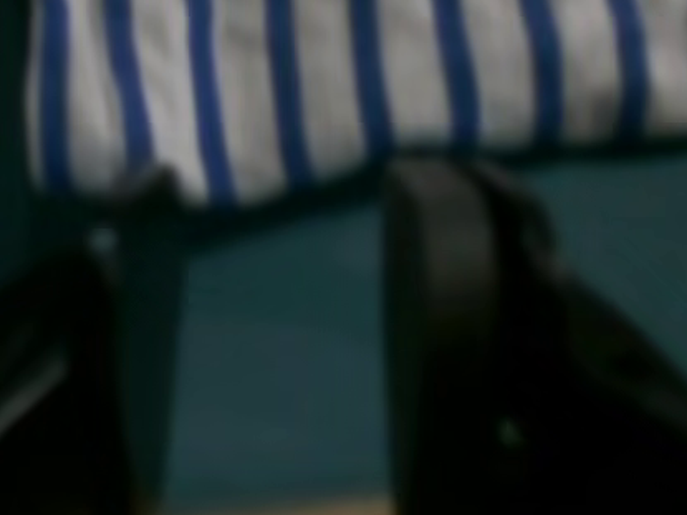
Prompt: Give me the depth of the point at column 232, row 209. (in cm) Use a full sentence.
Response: The point at column 232, row 209 is at a depth of 20.2 centimeters.

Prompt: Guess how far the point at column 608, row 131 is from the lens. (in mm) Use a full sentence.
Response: The point at column 608, row 131 sits 191 millimeters from the camera.

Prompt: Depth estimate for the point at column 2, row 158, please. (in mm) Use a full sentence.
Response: The distance between the lens and the point at column 2, row 158 is 207 millimeters.

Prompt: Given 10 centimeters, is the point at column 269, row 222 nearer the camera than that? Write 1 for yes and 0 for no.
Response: 0

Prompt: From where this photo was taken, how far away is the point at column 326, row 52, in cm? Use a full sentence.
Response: The camera sees the point at column 326, row 52 at a depth of 19.7 centimeters.

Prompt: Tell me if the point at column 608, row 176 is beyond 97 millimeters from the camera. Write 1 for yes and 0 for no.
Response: 1

